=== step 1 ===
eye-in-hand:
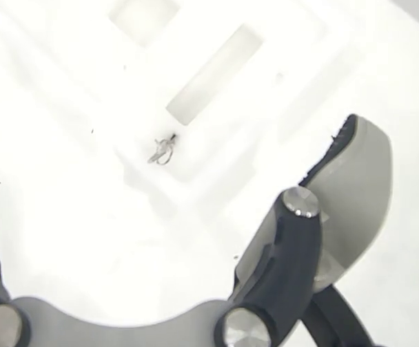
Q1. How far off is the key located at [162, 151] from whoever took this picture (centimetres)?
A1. 27.7 cm.

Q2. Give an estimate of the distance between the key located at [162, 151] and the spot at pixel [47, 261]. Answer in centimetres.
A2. 16.6 cm.

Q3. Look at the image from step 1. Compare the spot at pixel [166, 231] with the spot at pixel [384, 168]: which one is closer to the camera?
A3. The spot at pixel [384, 168].

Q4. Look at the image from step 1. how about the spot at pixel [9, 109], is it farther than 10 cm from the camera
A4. Yep.

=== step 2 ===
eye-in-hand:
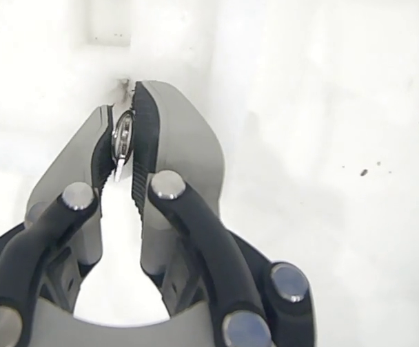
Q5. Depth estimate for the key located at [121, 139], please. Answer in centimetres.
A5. 11.0 cm.

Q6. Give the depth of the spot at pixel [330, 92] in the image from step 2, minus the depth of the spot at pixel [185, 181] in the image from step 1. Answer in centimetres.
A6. -11.9 cm.

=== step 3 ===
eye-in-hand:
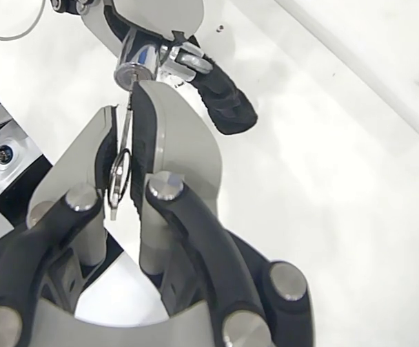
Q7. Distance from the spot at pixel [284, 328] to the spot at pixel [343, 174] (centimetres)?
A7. 35.9 cm.

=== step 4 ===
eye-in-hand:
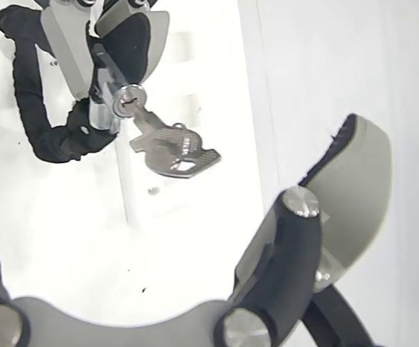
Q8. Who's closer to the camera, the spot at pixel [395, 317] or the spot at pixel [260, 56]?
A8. The spot at pixel [260, 56].

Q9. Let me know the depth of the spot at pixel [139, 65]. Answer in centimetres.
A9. 15.5 cm.

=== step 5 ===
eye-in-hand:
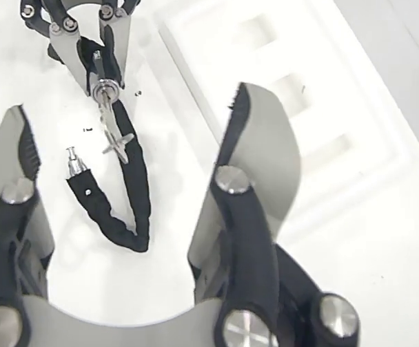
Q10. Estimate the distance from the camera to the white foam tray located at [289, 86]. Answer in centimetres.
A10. 43.4 cm.

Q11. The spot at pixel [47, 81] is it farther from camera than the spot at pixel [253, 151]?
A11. Yep.

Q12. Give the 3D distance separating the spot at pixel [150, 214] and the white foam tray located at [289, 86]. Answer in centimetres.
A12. 24.0 cm.

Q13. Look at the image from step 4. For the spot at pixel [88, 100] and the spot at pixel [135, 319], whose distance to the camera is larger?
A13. The spot at pixel [135, 319].

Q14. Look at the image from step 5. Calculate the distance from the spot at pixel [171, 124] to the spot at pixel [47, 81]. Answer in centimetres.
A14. 17.5 cm.

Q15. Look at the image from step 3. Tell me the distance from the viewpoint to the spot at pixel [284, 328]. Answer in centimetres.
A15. 7.5 cm.

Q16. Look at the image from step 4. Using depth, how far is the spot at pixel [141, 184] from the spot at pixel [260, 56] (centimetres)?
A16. 109.4 cm.

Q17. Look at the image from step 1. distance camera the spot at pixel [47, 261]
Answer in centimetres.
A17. 32.0 cm.

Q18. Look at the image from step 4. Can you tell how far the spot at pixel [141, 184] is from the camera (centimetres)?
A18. 43.5 cm.

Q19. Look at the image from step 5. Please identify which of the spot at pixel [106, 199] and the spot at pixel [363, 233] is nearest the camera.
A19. The spot at pixel [106, 199].

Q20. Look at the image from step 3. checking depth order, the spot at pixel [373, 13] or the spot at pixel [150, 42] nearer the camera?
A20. The spot at pixel [150, 42].

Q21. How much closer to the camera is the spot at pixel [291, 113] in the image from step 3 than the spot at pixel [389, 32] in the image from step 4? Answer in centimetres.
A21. 149.4 cm.

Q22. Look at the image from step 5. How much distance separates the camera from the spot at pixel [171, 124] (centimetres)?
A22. 43.1 cm.

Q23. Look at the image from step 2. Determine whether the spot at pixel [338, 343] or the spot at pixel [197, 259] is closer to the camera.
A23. The spot at pixel [197, 259].

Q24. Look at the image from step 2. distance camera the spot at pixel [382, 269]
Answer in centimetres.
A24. 21.4 cm.

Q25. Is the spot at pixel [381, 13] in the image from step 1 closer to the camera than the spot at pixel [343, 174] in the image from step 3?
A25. Yep.

